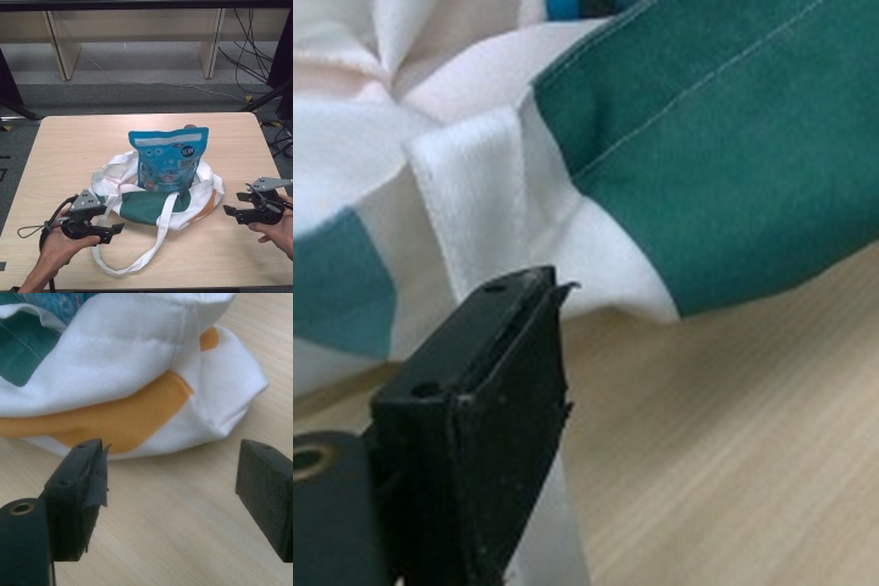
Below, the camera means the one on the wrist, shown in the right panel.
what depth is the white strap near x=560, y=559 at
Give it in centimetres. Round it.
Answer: 16 cm.
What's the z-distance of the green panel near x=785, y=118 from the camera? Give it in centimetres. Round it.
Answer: 16 cm.
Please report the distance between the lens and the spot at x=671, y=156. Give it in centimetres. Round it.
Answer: 16 cm.
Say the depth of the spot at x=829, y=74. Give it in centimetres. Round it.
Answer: 17 cm.
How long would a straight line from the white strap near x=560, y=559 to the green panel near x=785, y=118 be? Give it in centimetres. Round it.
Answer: 12 cm.
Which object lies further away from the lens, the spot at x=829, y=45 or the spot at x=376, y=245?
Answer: The spot at x=829, y=45.
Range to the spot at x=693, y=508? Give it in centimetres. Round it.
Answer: 18 cm.
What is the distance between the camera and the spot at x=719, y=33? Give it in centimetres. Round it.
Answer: 17 cm.
